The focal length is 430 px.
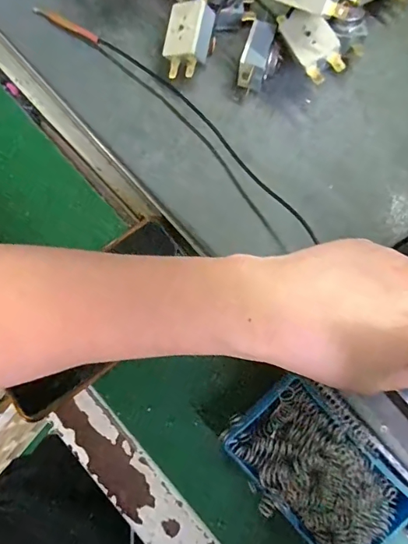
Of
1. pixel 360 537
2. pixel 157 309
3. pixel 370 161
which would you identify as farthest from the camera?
pixel 370 161

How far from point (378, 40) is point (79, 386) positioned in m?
0.344

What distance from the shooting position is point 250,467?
0.287m

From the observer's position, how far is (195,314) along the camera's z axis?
0.203 m

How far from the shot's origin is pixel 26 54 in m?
0.362

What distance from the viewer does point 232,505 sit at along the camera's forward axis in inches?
12.22

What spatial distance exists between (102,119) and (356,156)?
0.634 ft

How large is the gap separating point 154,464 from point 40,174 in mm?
244

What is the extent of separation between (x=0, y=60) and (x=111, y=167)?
0.146 m

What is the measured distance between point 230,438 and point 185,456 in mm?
45

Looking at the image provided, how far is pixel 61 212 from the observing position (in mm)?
354

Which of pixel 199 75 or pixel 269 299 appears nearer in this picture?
pixel 269 299

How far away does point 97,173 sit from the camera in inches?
13.97

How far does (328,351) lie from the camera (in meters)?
0.202

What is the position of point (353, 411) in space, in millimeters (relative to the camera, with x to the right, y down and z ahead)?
(99, 92, 287)

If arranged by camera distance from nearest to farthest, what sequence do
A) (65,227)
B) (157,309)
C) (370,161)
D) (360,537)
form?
1. (157,309)
2. (360,537)
3. (370,161)
4. (65,227)

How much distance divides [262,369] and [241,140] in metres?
0.170

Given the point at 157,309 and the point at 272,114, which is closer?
the point at 157,309

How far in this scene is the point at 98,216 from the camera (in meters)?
0.352

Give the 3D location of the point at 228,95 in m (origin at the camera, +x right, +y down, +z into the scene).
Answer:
(0.019, -0.133, 0.328)

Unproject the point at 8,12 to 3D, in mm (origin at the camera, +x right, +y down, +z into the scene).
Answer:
(-161, -215, 359)

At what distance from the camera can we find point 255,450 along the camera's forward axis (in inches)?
11.36
